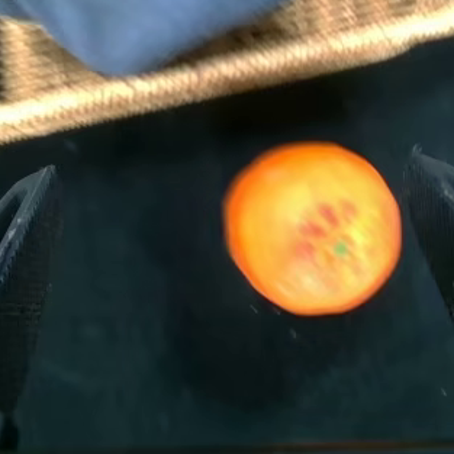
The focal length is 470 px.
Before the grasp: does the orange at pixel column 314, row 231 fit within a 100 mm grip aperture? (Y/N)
Y

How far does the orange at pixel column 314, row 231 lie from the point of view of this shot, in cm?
16.8

